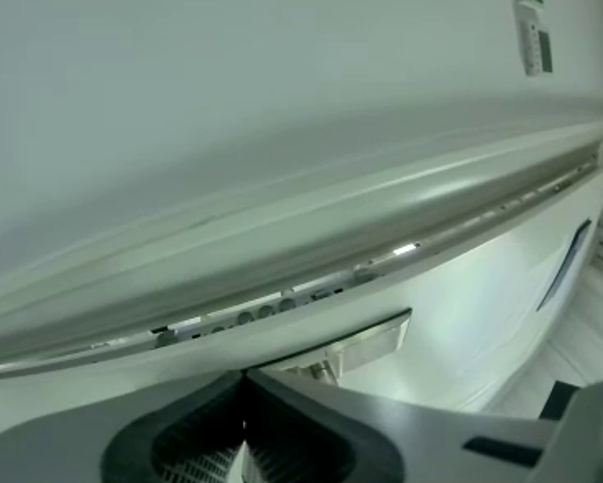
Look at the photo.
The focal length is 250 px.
Measure how far the surface at x=61, y=235 and the surface at x=360, y=86 are from each other.
A. 64.6 centimetres
B. 30.9 centimetres
C. 44.7 centimetres
B
State how much farther from the camera the surface at x=360, y=86 is than the surface at x=204, y=127.
A. 3.5 centimetres
B. 1.1 centimetres
C. 1.9 centimetres
A
Distance from camera to the surface at x=263, y=48: does it exceed 32 centimetres?
A. No
B. Yes
A
